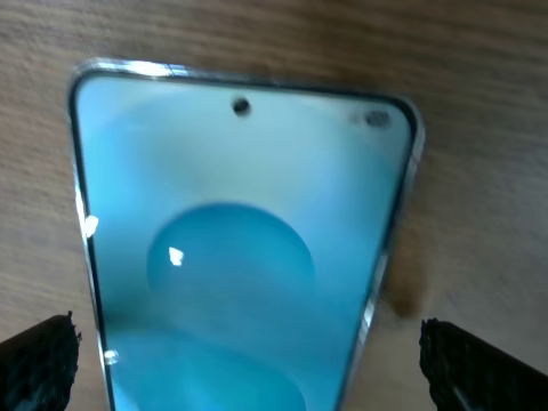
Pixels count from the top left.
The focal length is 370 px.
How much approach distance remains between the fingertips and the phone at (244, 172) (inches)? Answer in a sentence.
Along the gripper's pointing direction, the phone lies ahead of the fingertips by 0.4 in.
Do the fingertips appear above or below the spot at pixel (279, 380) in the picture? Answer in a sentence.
In the picture, the fingertips are above the spot at pixel (279, 380).
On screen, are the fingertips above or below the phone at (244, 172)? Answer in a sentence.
The fingertips appear below the phone at (244, 172) in the picture.
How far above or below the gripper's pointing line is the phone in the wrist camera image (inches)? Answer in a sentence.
The up/down offset of the phone from the tool axis, in the tool frame, is 1.6 in up.
